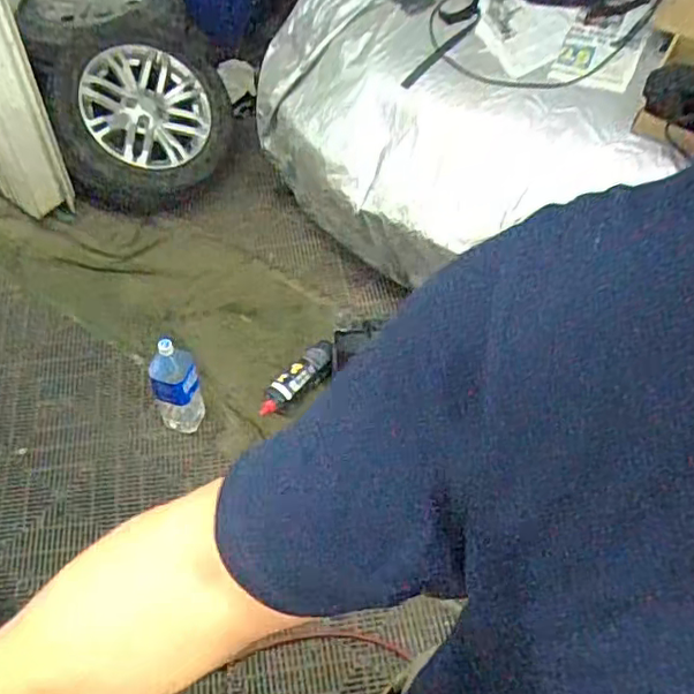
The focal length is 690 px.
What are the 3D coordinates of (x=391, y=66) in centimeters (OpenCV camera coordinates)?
(11.4, -74.9, 188.5)

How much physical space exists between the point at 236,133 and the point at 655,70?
1.292m

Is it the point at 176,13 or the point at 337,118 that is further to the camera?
the point at 176,13

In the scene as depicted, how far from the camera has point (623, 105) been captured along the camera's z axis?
1.587 meters

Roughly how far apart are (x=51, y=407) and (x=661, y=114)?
1622 millimetres

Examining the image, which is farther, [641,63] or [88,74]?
[88,74]

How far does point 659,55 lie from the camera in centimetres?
160.3

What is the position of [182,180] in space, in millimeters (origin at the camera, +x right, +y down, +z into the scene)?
(-566, -570, 2342)

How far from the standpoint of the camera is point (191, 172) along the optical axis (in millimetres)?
2334

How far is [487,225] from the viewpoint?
1.634 m

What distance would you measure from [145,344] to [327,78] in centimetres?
91.3

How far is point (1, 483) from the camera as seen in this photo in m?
1.628

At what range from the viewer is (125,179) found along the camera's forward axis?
225.6cm

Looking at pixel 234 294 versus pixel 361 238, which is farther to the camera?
pixel 234 294

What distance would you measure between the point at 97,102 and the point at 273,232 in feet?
2.280

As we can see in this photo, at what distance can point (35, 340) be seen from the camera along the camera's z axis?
195.3cm

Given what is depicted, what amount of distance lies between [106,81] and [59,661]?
7.191ft

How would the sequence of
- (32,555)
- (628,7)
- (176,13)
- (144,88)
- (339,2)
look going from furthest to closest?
(176,13), (144,88), (339,2), (628,7), (32,555)

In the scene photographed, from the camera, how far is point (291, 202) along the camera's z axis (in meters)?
2.262

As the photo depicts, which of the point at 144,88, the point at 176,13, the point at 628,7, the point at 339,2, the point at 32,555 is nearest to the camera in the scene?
the point at 32,555

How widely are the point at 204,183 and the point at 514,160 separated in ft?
3.820

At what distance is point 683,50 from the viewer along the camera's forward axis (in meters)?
1.596

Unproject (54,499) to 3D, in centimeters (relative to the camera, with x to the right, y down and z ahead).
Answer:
(-73.4, 38.2, 165.4)
